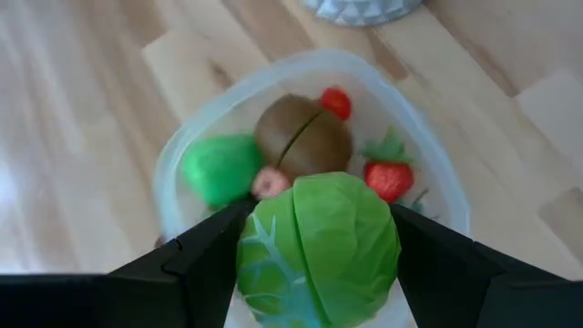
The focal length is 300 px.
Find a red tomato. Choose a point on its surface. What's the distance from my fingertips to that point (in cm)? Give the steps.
Where the fingertips would meet: pixel (321, 218), depth ≈ 11.0 cm
Red tomato: pixel (334, 100), depth ≈ 20.0 cm
Ahead = object depth - fingertip depth = 20.0 - 11.0 = 9.0 cm
Right of the fingertips ≈ 1.8 cm
Down from the fingertips ≈ -6.4 cm
Straight-line distance = sqrt(ahead^2 + right^2 + down^2) = sqrt(9.0^2 + 1.8^2 + (-6.4)^2) = 11.2 cm
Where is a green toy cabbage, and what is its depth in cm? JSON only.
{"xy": [321, 247], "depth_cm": 8.1}
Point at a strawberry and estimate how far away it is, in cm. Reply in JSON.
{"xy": [389, 178], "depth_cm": 17.5}
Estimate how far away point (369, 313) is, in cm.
8.6
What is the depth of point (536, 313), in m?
0.049
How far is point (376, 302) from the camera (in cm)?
8.6
